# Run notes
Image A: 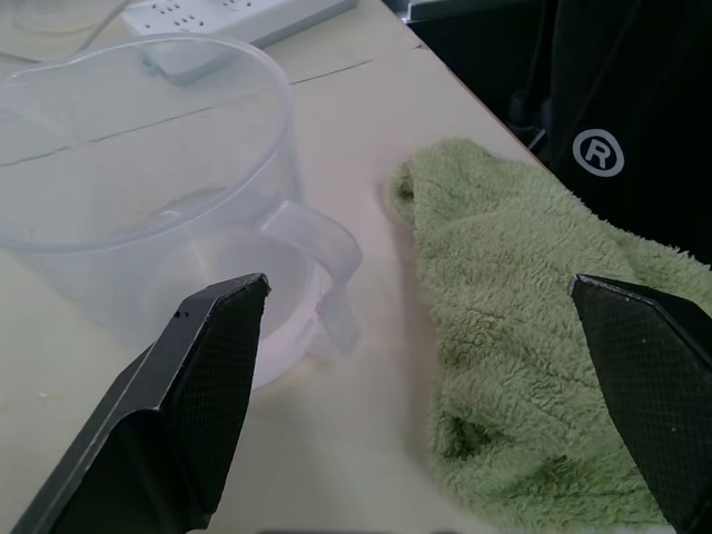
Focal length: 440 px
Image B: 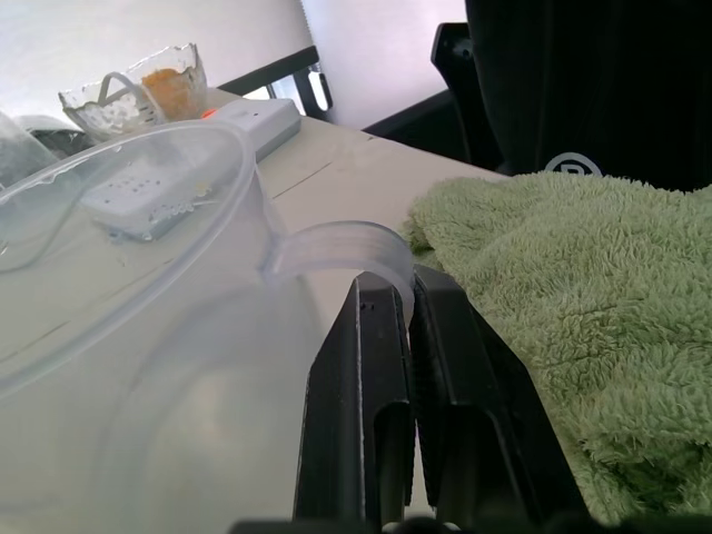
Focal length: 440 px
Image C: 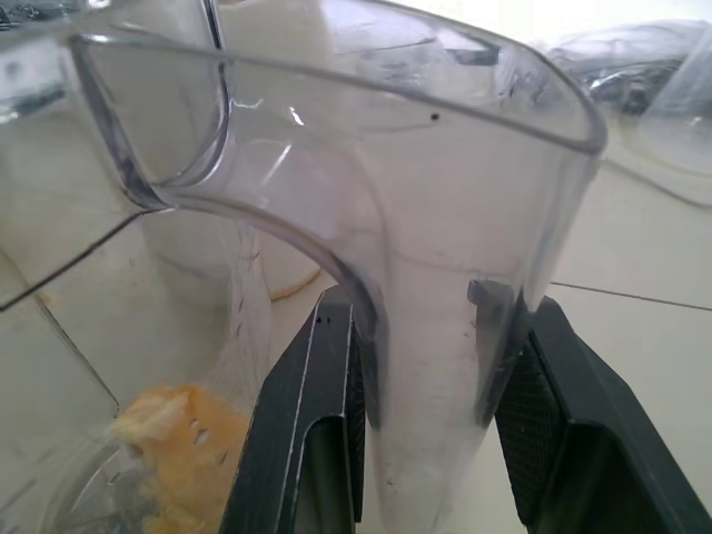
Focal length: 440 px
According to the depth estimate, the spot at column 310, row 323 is 7.3cm from the camera.
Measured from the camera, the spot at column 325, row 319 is 7.4cm away.
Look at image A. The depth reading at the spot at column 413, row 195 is 22.5cm.
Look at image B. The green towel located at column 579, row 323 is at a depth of 11.6cm.
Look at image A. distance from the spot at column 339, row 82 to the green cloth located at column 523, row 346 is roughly 24.6cm
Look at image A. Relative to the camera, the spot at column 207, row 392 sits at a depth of 6.8cm.
